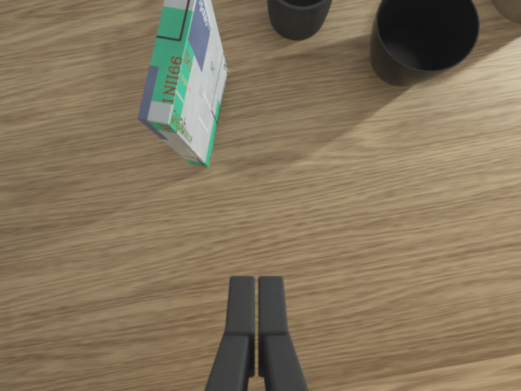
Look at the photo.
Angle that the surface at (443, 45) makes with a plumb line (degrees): 17
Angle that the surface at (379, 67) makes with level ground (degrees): 75
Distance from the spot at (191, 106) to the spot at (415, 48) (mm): 307
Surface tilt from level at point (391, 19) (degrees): 73
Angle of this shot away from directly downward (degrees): 6
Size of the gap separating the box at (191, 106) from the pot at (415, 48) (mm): 166
